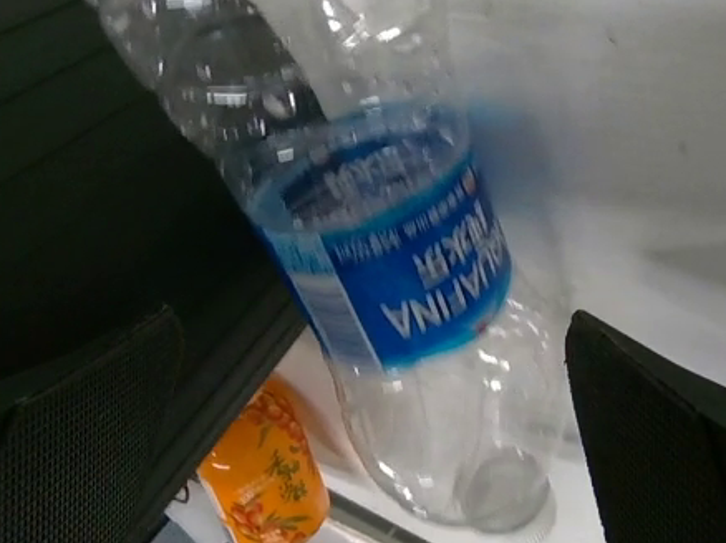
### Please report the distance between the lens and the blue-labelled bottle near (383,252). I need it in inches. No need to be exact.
5 in.

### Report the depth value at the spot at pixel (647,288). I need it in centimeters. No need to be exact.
17 cm.

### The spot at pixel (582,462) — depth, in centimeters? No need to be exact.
25 cm.

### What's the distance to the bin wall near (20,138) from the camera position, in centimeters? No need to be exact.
15 cm.

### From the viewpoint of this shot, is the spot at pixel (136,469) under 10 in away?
Yes.

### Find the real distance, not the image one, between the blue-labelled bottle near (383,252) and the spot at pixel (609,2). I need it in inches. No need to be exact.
3 in.

